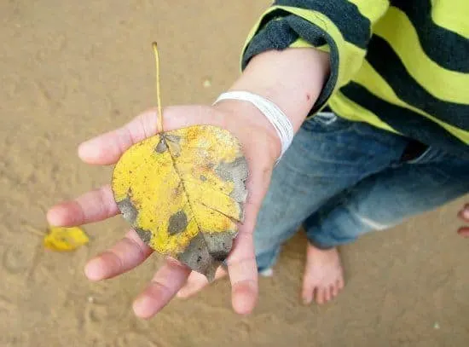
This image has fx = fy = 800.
Prompt: Please compute the straight-line distance between the yellow leaf @ <185, 193> and the surface at <252, 128>. Roughly is fine.
Response: 5cm.

Prompt: What distance is the yellow leaf @ <185, 193> from the camera at? Roughly is fine.
Response: 43cm.

Prompt: is the surface at <221, 183> nearer to camera compared to the surface at <321, 122>
Reply YES or NO.
Response: YES.

Prompt: How far back from the lens is the surface at <252, 128>? Roughly is fine.
Response: 44cm.

Prompt: Say how far the surface at <221, 183> is from the surface at <321, 122>. Roughly is fine.
Response: 18cm.

Prompt: Looking at this photo, what's the depth of the surface at <220, 206>? Roughly is fine.
Response: 43cm.

